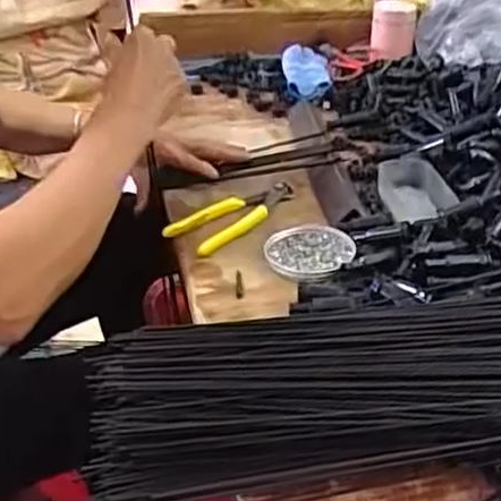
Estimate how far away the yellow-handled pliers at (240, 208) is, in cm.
78.4
